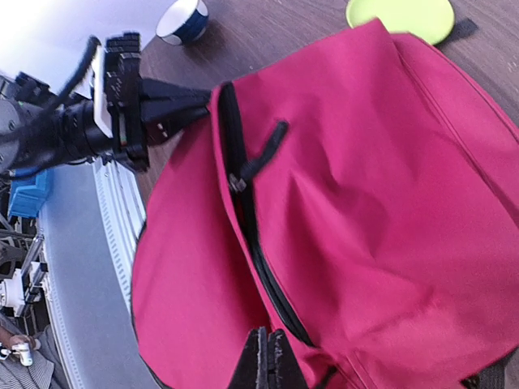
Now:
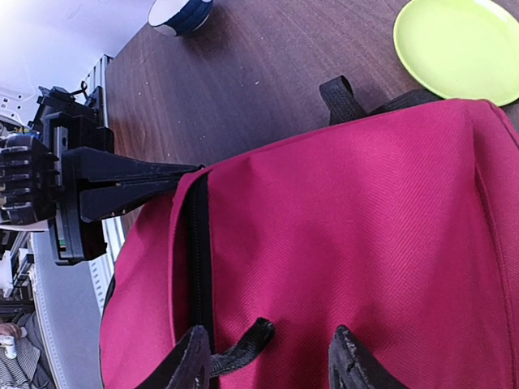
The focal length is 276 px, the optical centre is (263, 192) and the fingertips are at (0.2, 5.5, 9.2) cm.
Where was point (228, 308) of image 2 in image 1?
[254, 142]
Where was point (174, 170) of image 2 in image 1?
[205, 92]
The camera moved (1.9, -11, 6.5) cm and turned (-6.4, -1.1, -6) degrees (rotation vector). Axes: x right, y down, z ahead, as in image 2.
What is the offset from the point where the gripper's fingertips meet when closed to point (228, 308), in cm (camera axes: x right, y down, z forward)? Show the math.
Same point in image 1: (254, 142)
Lens distortion: small
Corrected for the turn = (254, 142) rotated by (6.4, 1.1, 6) degrees = (266, 109)
Shift in y = 109 - 308 = -199 px
Pixels from centre = 109 - 192 = -83 px
Depth = (focal length * move down - pixels from centre * move ahead) / shift = (276 * (-11) - (-83) * 6.5) / (-199) = (-3036 - (-539.5)) / (-199) = -2496.5 / (-199) = 12.5 cm
Right of the camera ~ -1.7 cm
Down from the camera ~ 5.7 cm
Offset = (right, down, depth) - fingertips = (-1.7, 5.7, 12.5) - (0.2, 5.5, 9.2) = (-1.9, 0.2, 3.3) cm
Would closing now pinch that exact spot? no
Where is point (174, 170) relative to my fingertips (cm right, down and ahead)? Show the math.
Same point in image 1: (205, 92)
Lens distortion: too large to triangulate
Estimated depth ~ 16.8 cm
Right of the camera ~ -5.6 cm
Down from the camera ~ -1.4 cm
Offset = (right, down, depth) - fingertips = (-5.6, -1.4, 16.8) - (0.2, 5.5, 9.2) = (-5.8, -6.9, 7.6) cm
Would closing now pinch that exact spot? no
